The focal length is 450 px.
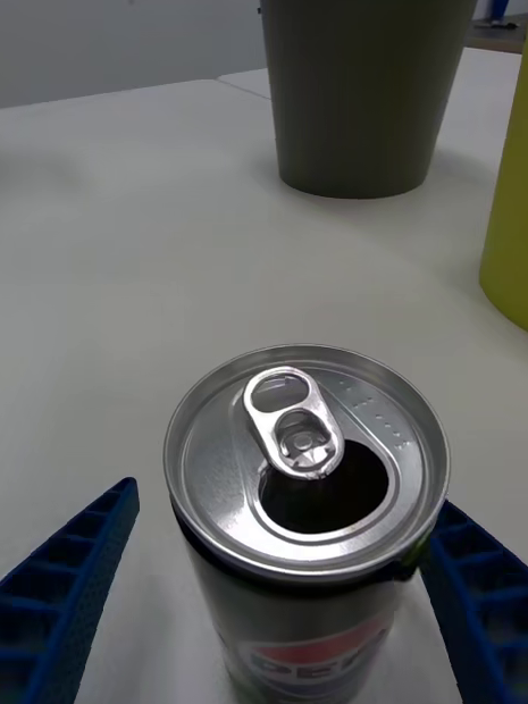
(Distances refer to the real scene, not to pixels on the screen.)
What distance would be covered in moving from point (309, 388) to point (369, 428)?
0.53 inches

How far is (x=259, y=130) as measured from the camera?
61.2cm

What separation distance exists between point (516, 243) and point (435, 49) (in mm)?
199

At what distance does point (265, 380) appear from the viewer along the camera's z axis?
8.9 cm

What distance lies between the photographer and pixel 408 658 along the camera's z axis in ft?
0.446

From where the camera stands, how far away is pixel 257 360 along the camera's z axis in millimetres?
95

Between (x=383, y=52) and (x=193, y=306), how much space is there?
9.69 inches

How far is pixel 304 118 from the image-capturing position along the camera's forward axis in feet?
1.286

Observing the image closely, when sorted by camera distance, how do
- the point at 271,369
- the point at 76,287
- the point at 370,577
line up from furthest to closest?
the point at 76,287
the point at 271,369
the point at 370,577

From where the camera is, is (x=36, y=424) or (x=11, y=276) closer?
(x=36, y=424)

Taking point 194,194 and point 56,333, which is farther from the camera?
point 194,194

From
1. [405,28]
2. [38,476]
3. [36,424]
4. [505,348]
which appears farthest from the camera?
[405,28]

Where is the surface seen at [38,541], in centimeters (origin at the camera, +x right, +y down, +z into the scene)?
(-8.5, 7.1, 16.5)

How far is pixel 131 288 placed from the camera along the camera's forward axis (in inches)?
12.07

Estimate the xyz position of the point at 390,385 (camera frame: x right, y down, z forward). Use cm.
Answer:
(2.5, 0.7, 9.0)

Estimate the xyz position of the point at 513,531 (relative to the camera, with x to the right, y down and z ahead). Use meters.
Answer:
(0.096, 0.069, 0.168)

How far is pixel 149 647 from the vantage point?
13.8cm

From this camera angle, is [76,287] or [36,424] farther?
[76,287]

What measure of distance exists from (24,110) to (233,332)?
0.725 meters

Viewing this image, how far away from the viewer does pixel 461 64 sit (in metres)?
0.909

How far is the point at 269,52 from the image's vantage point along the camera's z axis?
0.391 m

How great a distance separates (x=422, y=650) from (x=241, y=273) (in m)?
0.249

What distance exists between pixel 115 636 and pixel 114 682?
1.3 centimetres
